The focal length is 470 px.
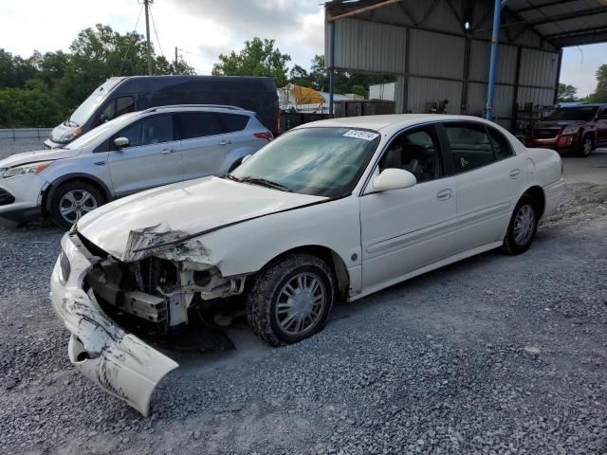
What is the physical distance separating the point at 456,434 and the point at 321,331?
4.24 feet

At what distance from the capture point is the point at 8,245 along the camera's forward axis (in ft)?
19.3

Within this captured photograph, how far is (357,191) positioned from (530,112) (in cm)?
2263

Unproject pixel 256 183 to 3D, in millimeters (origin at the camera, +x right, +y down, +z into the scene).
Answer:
(-386, -363, 3871)

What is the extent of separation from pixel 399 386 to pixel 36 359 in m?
2.44

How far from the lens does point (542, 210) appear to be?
206 inches

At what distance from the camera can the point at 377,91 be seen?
1385 inches

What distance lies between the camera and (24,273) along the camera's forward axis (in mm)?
4887

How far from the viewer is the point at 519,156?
491 cm

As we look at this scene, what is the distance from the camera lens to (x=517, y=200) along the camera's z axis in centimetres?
484

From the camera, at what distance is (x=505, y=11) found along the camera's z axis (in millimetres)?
20578

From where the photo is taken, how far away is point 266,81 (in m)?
11.4

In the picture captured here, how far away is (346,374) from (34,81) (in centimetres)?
6294

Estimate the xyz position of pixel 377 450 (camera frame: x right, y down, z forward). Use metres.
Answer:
(0.36, 1.09, 2.29)

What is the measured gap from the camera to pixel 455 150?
4.31m

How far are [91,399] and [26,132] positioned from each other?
76.2ft

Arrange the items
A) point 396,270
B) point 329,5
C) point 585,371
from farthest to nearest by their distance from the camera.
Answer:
point 329,5, point 396,270, point 585,371

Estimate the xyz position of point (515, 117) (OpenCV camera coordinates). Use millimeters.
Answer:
(10381, -5411, 23047)

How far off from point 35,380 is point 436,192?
326 cm

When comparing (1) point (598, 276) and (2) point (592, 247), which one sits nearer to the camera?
(1) point (598, 276)

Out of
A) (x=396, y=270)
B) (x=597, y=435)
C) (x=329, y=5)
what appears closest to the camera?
(x=597, y=435)

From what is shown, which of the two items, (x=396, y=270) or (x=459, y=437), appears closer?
(x=459, y=437)

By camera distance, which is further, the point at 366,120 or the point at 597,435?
the point at 366,120
